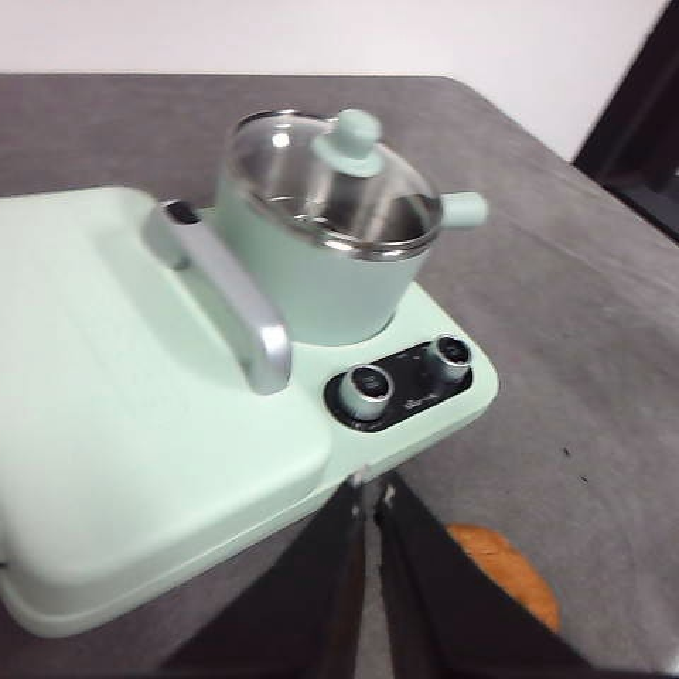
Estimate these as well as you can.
What lateral correction lines the TCP up with the potato located at (x=517, y=575)? Give it in inches. Just the number. Use signs: + is right. -> 3.3
